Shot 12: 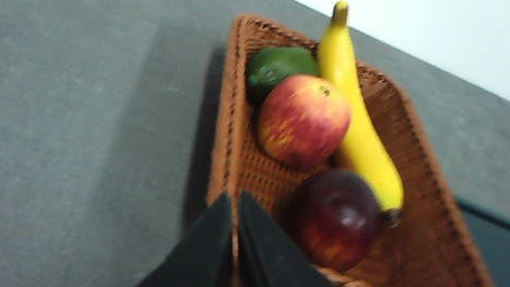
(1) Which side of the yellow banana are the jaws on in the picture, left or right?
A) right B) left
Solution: B
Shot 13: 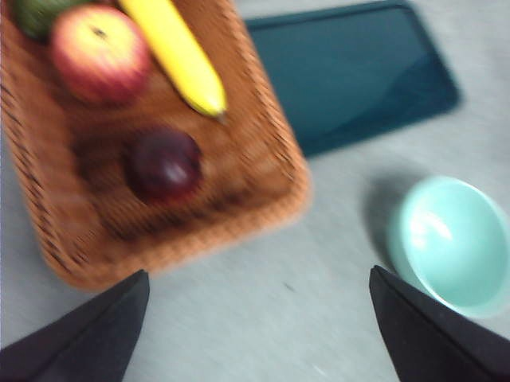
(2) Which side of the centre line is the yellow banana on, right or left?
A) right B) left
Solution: B
